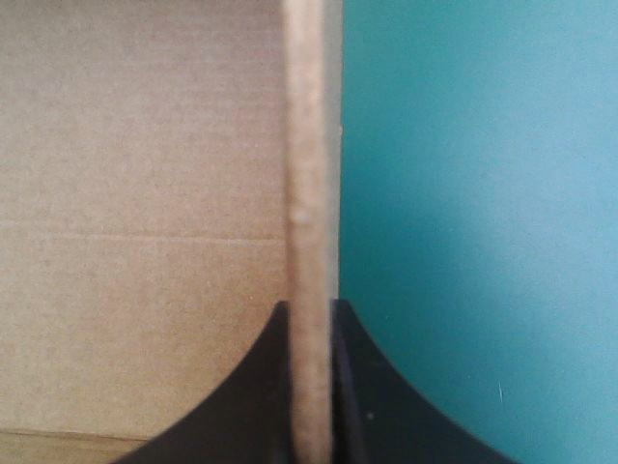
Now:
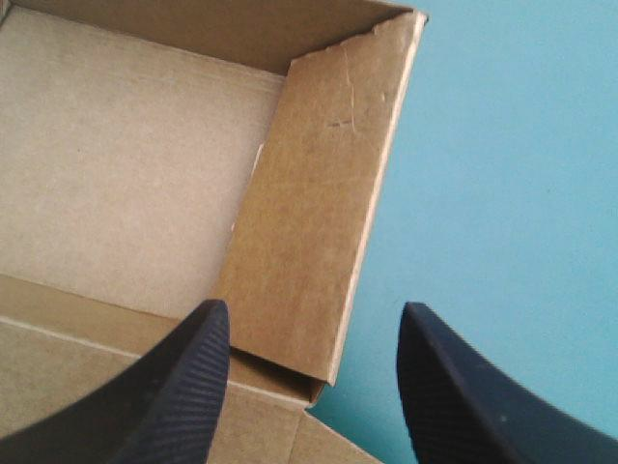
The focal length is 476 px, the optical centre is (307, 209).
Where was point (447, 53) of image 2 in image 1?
[580, 35]
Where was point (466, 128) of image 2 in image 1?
[601, 119]
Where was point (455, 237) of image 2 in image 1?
[579, 244]
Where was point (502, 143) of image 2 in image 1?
out of view
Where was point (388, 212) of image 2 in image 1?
[500, 216]
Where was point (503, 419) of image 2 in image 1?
on the gripper
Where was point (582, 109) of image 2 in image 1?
out of view
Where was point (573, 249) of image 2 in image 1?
out of view
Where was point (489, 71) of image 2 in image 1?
out of view
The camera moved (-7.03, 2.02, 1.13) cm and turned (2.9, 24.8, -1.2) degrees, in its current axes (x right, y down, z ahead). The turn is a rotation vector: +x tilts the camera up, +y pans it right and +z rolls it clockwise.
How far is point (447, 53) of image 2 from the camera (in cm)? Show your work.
In image 1: (580, 35)
Lens distortion: small
Corrected for the turn = (580, 35) rotated by (-2.9, -24.8, 1.2) degrees = (350, 85)
Disparity in x = 350 - 447 = -97 px
Pixels from centre = 350 - 307 = 43 px
Depth = (focal length * move right - pixels from centre * move ahead) / disparity = (476 * (-7.03) - 43 * 1.13) / (-97) = (-3346.28 - 48.59) / (-97) = -3394.87 / (-97) = 35.0 cm
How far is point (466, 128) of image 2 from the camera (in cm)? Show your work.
In image 1: (601, 119)
Lens distortion: small
Corrected for the turn = (601, 119) rotated by (-2.9, -24.8, 1.2) degrees = (365, 158)
Disparity in x = 365 - 466 = -101 px
Pixels from centre = 365 - 307 = 58 px
Depth = (focal length * move right - pixels from centre * move ahead) / disparity = (476 * (-7.03) - 58 * 1.13) / (-101) = (-3346.28 - 65.54) / (-101) = -3411.82 / (-101) = 33.8 cm
